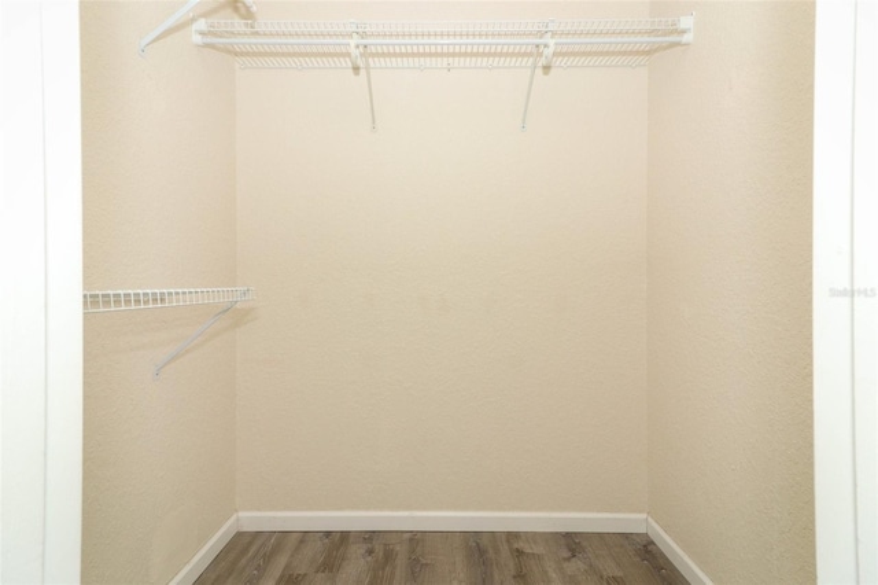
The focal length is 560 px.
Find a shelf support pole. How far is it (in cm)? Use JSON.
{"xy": [191, 339], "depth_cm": 159.6}
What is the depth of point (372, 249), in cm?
201.2
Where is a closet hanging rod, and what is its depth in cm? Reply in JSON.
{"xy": [438, 43], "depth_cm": 172.1}
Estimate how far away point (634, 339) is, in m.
2.014
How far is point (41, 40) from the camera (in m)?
0.993
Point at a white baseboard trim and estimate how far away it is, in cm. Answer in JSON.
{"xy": [441, 522], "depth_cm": 200.2}
